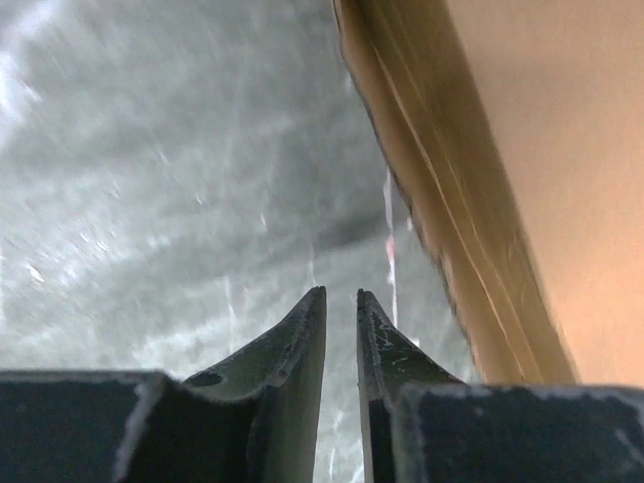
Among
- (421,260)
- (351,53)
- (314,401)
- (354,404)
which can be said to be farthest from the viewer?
(354,404)

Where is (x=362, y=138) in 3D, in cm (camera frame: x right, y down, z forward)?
(1.5, -3.7, 15.9)

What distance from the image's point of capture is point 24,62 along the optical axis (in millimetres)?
129

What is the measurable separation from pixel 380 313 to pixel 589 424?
0.287 feet

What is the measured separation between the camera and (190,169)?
0.494 ft

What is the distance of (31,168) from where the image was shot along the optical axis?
140 mm

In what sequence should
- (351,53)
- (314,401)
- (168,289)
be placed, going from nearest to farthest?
(314,401)
(351,53)
(168,289)

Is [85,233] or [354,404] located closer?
[85,233]

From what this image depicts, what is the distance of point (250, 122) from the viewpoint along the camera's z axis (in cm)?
14.9

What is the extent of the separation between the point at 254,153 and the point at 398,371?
98 mm

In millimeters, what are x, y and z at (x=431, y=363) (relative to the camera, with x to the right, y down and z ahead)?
(22, 24, 85)

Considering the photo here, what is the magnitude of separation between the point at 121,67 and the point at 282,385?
0.11 meters

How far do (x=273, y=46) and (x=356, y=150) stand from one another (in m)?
0.04

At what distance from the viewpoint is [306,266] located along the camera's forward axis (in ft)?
0.58

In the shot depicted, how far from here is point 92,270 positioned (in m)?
0.16

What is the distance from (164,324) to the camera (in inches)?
6.76

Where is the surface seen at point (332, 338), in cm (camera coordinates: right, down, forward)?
(0.5, 4.3, 19.3)

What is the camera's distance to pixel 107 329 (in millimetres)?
167

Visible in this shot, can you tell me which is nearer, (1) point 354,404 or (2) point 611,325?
(2) point 611,325

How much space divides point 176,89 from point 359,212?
76 millimetres

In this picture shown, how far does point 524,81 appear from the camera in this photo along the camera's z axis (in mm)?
117

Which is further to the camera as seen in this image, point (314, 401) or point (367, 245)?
point (367, 245)

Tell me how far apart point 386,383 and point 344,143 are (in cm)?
10.4
